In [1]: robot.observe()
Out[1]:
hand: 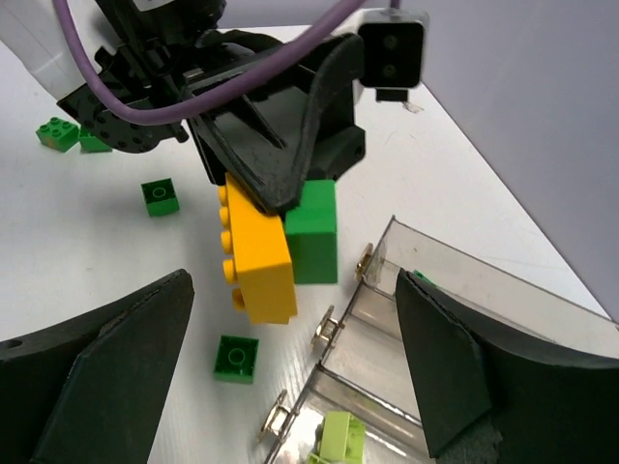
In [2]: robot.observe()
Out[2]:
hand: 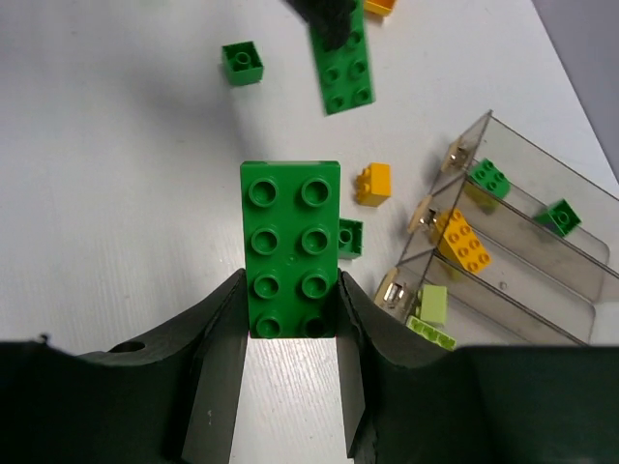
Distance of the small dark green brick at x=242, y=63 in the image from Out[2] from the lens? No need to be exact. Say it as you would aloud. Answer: three hundred fifty-nine millimetres
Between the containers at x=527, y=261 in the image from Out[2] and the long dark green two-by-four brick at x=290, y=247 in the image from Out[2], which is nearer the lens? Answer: the long dark green two-by-four brick
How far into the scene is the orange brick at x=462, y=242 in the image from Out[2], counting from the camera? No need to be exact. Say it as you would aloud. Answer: three hundred sixty-two millimetres
